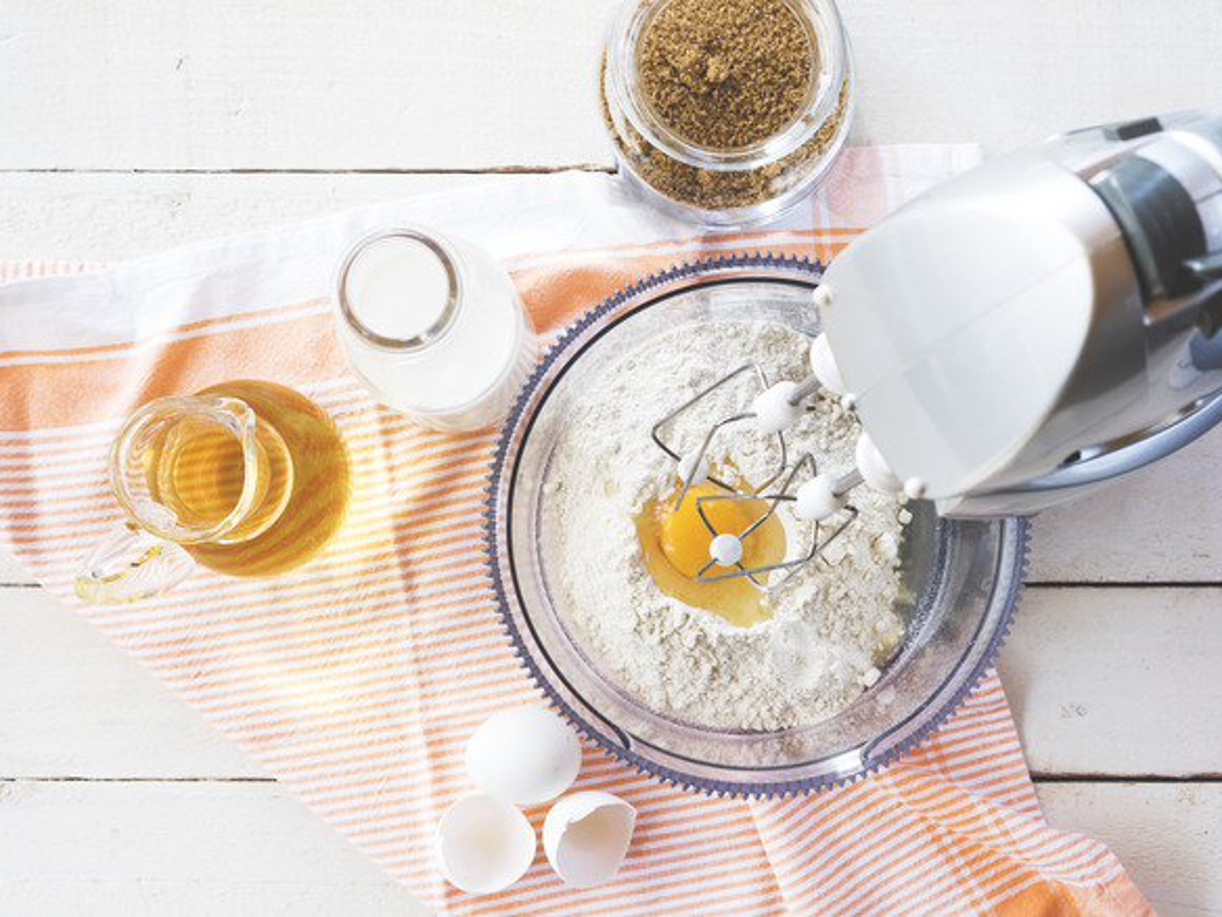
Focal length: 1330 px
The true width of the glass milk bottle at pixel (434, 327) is 8.6 cm.
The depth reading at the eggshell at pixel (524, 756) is 64.6 cm.
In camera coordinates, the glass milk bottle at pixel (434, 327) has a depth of 61.1 cm.
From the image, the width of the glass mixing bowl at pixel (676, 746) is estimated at 25.2 cm.
